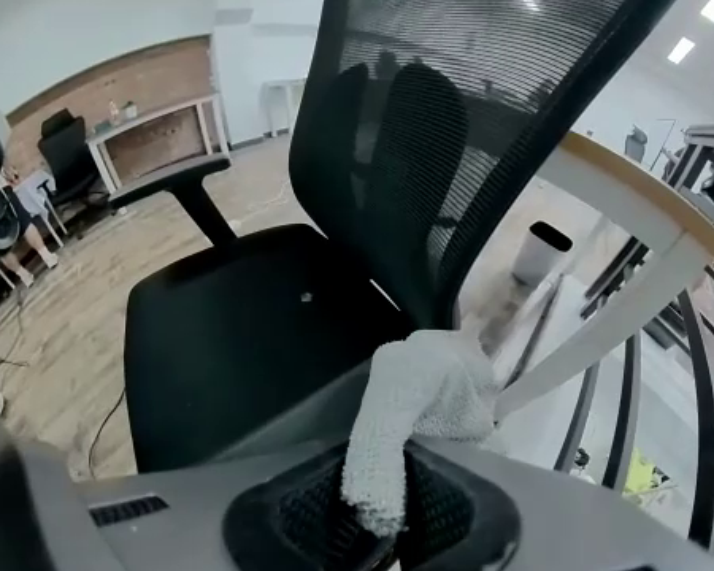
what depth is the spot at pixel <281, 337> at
359 mm.
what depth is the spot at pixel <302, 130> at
408 mm.
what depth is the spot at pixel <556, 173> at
221 mm.
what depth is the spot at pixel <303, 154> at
422 mm.
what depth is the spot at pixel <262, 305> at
400 mm.
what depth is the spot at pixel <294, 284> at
432 mm.
